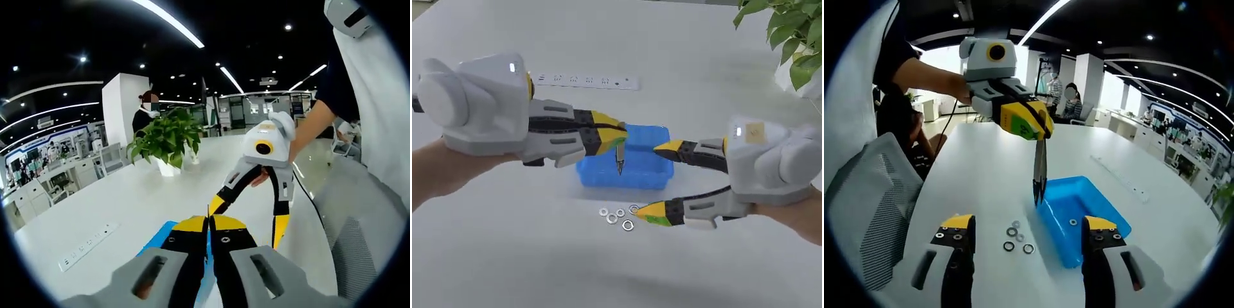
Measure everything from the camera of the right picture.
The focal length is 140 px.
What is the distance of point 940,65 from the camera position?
2.887 meters

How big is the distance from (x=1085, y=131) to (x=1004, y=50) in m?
0.800

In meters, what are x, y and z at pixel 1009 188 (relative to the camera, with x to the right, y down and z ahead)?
(-0.047, 0.073, 0.301)

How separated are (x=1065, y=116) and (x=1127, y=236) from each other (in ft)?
7.477

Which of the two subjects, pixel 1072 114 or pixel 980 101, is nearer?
pixel 980 101

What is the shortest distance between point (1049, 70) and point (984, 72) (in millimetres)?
1935

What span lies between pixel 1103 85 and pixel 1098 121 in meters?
2.354

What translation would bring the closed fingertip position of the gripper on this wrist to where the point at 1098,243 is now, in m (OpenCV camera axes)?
(0.056, 0.013, -0.037)

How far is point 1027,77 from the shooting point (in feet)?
12.658

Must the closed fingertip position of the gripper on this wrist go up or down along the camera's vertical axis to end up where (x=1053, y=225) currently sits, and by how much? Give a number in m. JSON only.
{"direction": "down", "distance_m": 0.047}

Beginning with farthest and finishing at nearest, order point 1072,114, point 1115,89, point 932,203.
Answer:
point 1115,89
point 1072,114
point 932,203

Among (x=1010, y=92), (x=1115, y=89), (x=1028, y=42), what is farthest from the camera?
(x=1115, y=89)

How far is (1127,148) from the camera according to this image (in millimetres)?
684

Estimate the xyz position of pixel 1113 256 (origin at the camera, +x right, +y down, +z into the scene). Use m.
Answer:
(0.060, 0.072, 0.064)

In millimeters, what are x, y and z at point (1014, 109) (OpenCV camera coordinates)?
(-14, -44, 120)

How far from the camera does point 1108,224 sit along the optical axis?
0.112 m

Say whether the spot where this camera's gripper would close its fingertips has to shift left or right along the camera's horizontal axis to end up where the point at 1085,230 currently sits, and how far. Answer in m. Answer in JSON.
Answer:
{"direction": "right", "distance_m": 0.056}

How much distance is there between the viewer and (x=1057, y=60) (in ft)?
4.977

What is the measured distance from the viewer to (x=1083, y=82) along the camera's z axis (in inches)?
139.21

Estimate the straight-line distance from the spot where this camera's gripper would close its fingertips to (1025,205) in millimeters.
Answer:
144

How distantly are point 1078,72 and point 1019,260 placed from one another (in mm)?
4832

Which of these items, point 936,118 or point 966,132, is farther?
point 936,118

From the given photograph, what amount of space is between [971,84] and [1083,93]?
14.222 ft

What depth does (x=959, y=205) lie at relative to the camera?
234mm

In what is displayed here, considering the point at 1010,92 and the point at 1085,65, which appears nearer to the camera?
the point at 1010,92

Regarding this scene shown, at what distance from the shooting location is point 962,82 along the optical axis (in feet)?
0.634

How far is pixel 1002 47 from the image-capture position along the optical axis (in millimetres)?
136
